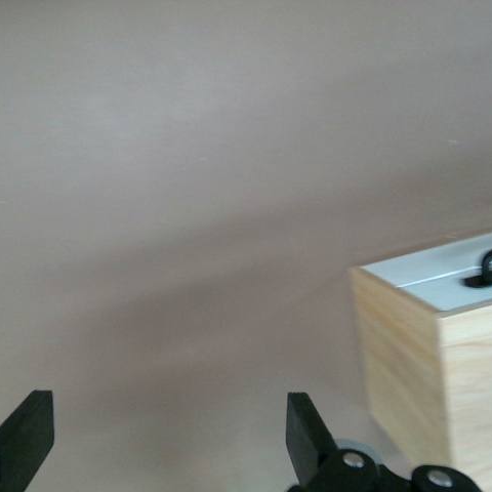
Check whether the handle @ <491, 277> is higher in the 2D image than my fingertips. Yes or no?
yes
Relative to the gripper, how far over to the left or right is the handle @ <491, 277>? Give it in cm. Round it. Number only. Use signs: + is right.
34
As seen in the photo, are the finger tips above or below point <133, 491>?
above
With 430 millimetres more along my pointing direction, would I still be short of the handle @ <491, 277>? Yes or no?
no
